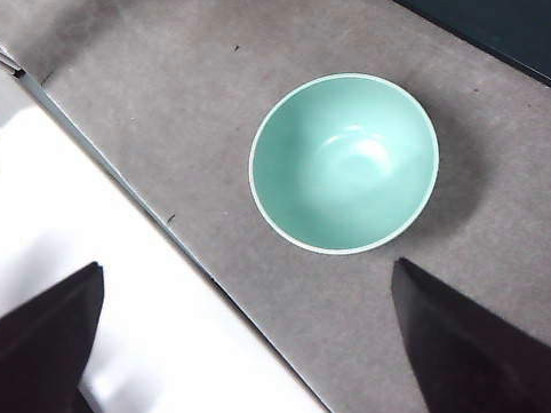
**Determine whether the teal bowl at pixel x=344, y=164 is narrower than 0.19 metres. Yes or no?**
yes

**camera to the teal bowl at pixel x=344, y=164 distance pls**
About 37.4 centimetres from the camera.

